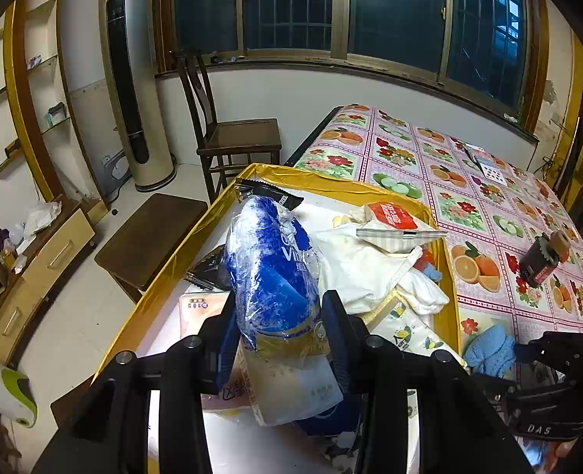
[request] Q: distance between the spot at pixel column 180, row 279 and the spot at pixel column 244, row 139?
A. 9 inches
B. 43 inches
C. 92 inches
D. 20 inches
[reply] B. 43 inches
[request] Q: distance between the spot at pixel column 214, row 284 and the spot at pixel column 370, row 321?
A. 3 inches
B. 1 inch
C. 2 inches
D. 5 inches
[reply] D. 5 inches
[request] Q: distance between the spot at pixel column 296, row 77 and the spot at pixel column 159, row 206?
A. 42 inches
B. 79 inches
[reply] A. 42 inches
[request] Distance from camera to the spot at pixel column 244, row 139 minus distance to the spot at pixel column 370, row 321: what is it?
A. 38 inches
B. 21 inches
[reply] A. 38 inches
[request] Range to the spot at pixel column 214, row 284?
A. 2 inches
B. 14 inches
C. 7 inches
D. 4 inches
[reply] C. 7 inches
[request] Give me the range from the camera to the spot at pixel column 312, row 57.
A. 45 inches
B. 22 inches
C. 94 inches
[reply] A. 45 inches
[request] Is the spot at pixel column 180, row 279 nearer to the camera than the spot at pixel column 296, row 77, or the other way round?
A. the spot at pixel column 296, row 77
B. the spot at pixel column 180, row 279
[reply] B. the spot at pixel column 180, row 279
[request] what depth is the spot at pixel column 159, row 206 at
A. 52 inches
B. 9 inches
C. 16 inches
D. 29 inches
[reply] D. 29 inches
